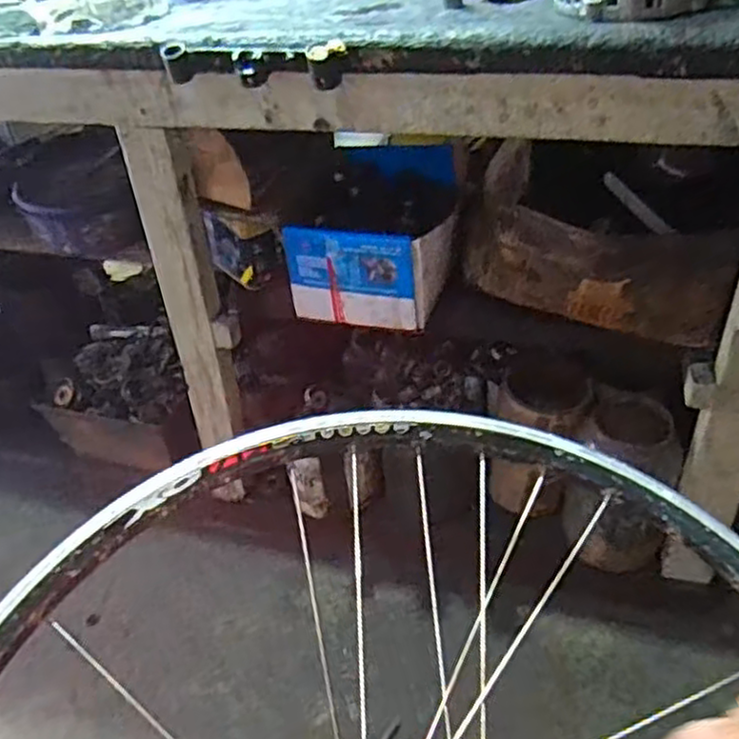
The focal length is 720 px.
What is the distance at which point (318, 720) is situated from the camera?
1.034m

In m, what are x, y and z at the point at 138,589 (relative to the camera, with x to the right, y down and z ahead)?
(-0.392, 0.374, 1.232)

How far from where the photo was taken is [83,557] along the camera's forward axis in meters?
0.461

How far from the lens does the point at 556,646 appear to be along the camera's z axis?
1084 mm

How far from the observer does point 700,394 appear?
0.876m

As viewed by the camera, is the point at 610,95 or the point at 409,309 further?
the point at 409,309

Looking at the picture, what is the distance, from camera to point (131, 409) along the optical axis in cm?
118.1

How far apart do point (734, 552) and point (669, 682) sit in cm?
70.6

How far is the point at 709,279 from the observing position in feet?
2.709

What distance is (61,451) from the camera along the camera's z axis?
4.443ft

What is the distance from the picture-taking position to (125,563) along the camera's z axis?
1258 mm

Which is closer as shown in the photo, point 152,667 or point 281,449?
point 281,449

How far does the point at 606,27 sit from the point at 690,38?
0.074 meters

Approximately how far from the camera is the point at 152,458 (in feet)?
4.022

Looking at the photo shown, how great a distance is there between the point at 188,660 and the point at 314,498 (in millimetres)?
304

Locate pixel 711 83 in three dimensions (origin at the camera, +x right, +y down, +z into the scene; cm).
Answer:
(31.7, -26.5, 66.6)

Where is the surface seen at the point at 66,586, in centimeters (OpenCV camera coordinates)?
(-18.9, 13.5, 45.2)

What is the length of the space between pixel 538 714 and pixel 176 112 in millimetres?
930

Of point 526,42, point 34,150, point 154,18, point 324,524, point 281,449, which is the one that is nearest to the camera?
point 281,449

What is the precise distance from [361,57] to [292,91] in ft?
0.359

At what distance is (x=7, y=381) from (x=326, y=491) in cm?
72.9

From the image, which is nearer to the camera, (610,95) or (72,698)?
(610,95)

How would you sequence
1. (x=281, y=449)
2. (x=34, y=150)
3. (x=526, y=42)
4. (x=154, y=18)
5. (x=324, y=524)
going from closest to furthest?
(x=281, y=449) → (x=526, y=42) → (x=154, y=18) → (x=324, y=524) → (x=34, y=150)
